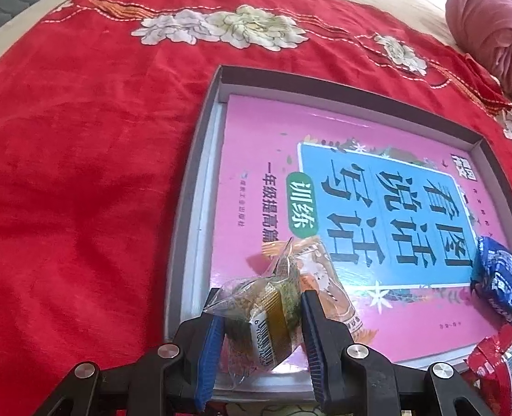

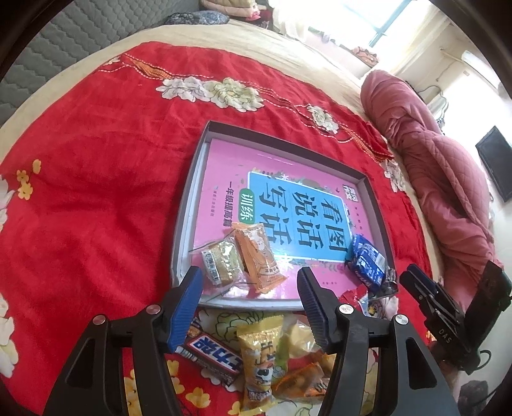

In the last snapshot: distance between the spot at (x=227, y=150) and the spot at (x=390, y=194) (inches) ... 15.7
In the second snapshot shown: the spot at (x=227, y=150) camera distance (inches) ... 10.3
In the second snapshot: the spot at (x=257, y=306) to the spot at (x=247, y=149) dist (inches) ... 8.4
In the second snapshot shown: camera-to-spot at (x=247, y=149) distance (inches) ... 10.9
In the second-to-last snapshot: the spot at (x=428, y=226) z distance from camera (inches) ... 7.7
